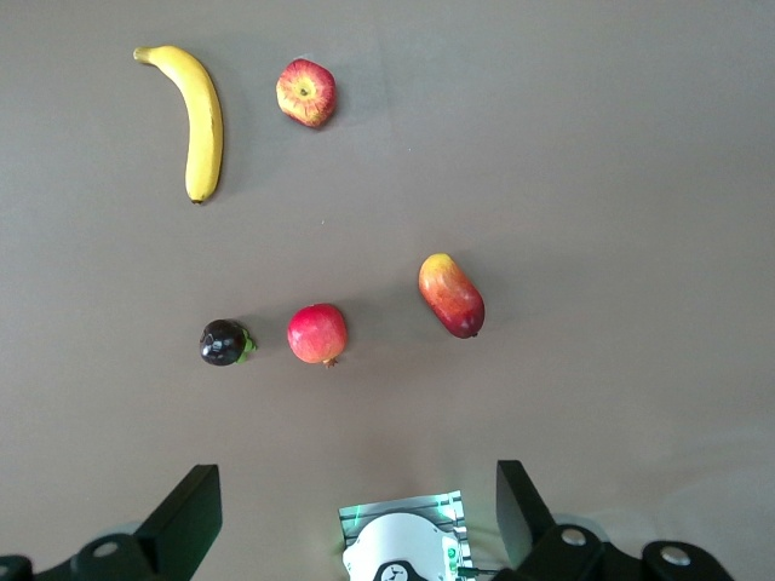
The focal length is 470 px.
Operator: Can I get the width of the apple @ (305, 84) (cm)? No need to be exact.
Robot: Around 7 cm, I'd say.
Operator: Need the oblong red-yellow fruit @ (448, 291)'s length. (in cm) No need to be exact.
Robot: It comes to about 12 cm.
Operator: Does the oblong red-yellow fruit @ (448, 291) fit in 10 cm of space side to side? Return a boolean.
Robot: true
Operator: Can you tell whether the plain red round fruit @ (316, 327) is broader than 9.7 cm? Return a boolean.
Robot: false
